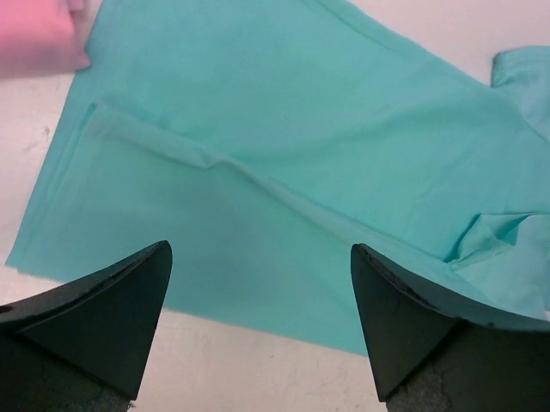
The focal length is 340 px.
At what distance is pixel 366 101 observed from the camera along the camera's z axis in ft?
1.038

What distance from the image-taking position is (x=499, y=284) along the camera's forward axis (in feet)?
1.309

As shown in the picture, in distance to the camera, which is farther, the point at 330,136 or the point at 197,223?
the point at 330,136

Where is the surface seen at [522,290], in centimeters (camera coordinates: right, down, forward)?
(30.5, 10.3, 41.4)

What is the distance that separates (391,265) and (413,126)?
265 millimetres

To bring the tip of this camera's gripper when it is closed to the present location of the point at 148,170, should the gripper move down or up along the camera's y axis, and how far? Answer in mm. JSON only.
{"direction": "up", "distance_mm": 45}

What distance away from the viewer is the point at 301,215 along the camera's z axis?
30.3cm

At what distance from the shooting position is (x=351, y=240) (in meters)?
0.322

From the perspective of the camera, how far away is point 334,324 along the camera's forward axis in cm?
32.7

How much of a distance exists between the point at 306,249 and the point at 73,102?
8.46 inches

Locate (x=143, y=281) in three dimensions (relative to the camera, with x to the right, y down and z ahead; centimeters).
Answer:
(-4.6, 2.6, 11.8)

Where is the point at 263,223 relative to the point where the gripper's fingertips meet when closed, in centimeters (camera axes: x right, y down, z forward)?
(-0.4, -0.3, 14.3)

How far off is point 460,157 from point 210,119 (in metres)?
0.267

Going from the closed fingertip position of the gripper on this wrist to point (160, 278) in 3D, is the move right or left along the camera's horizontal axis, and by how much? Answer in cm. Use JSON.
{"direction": "left", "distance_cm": 4.1}

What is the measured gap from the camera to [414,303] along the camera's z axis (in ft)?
0.275

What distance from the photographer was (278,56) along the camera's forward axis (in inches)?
11.17

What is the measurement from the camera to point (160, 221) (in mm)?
264

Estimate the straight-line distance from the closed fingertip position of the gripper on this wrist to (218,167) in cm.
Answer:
14.0

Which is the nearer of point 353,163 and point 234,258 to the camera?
point 234,258

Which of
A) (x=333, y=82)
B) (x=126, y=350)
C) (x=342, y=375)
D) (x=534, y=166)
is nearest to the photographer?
(x=126, y=350)

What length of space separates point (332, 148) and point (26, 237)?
24.8 centimetres

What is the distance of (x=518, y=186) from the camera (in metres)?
0.399

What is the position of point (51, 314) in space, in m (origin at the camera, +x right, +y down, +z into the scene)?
(-0.048, 0.023, 0.072)

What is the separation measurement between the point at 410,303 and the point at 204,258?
21.3cm

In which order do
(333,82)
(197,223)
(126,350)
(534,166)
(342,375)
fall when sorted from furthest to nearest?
(534,166), (342,375), (333,82), (197,223), (126,350)

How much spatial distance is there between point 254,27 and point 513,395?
0.287 metres

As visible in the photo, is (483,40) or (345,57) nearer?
(345,57)
